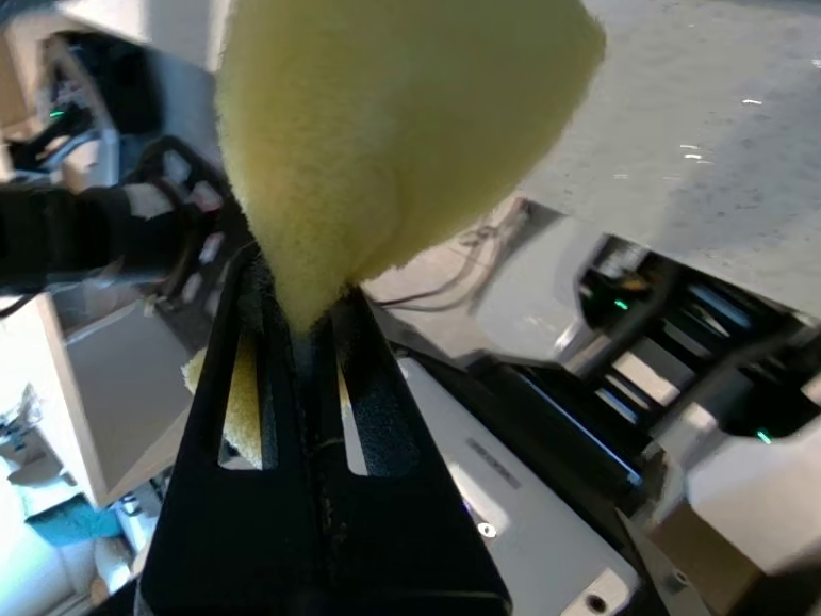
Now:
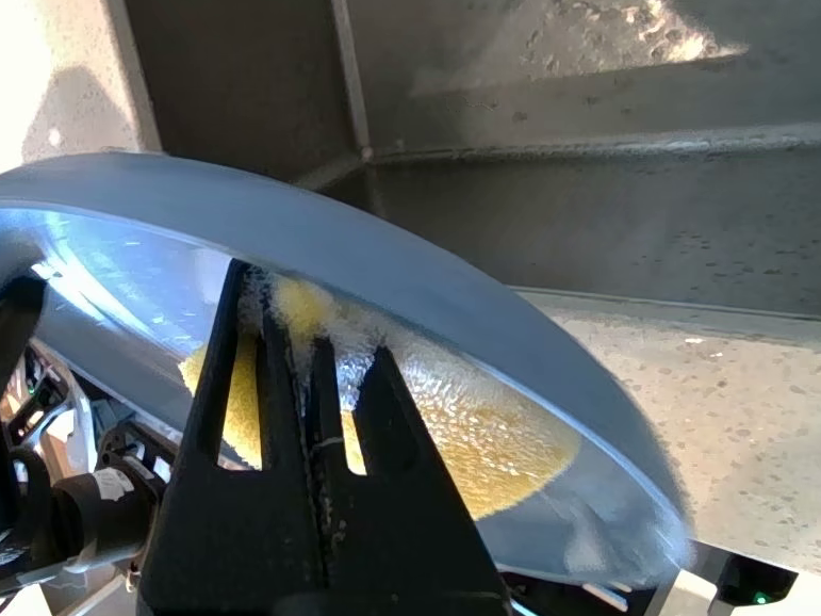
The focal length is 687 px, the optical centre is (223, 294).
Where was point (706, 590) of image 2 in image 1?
[704, 419]
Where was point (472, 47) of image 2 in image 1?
out of view
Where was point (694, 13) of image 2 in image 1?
out of view
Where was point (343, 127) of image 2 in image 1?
out of view
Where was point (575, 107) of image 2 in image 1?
out of view
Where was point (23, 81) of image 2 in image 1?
out of view
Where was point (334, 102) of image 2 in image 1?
out of view
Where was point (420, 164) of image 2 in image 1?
out of view
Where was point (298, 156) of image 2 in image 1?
out of view
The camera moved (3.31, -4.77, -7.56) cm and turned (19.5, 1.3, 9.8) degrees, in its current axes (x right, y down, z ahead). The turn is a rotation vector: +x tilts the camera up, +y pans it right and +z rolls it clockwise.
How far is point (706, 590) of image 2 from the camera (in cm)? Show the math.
Match in image 1: (704, 419)
Lens distortion: too large to triangulate
Estimated depth ~ 106.7 cm
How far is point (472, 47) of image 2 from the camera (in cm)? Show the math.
Match in image 1: out of view, so can't triangulate
Estimated depth ~ 49.4 cm
